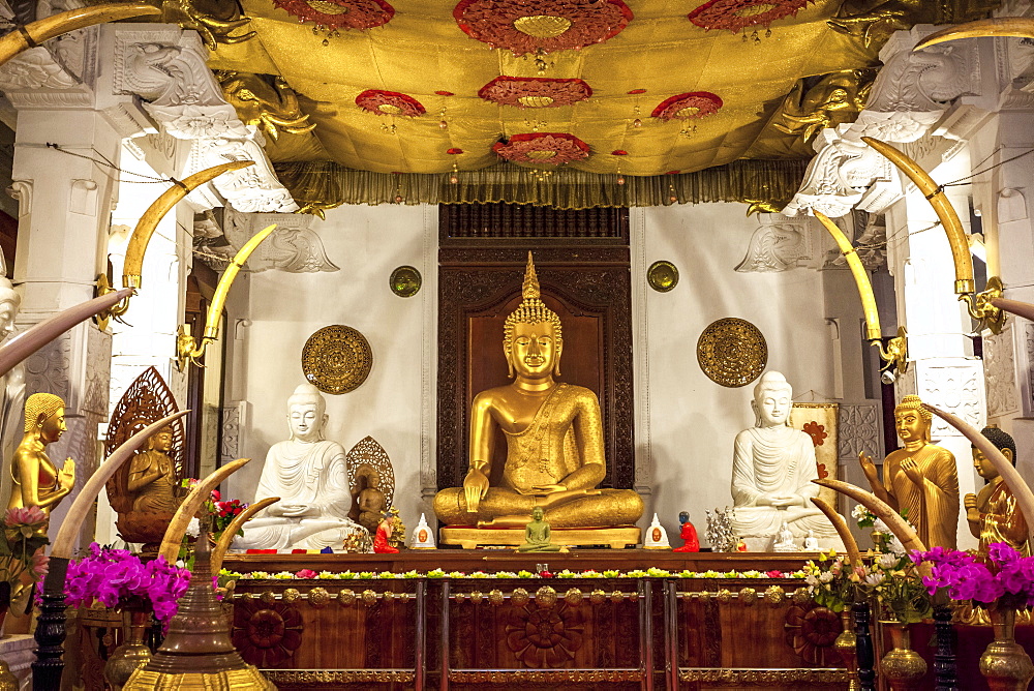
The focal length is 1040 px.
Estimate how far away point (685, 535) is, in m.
6.473
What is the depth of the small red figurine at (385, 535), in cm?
619.5
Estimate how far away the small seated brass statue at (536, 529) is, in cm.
582.0
